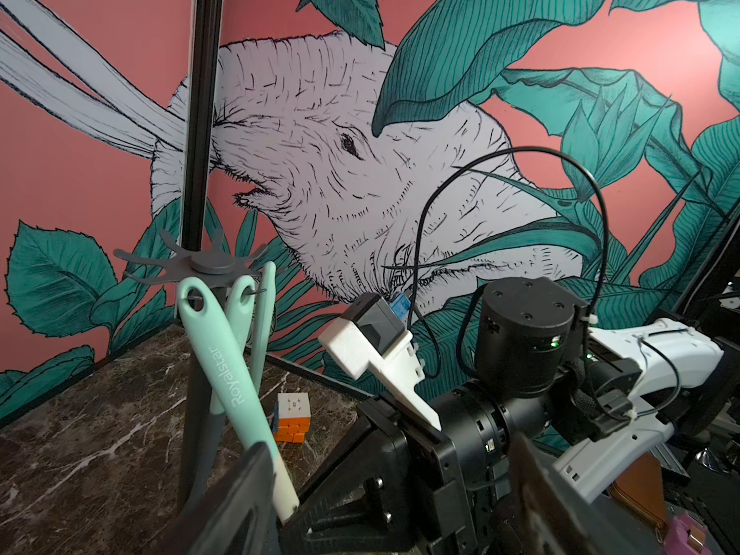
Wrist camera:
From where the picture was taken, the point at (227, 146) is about 71.5 centimetres away.
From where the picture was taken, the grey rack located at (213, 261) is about 22.0 centimetres away.
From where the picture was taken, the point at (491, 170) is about 59.3 centimetres away.
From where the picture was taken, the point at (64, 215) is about 53.6 centimetres away.
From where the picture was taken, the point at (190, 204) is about 75.4 centimetres away.
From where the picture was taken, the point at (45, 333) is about 56.5 centimetres away.
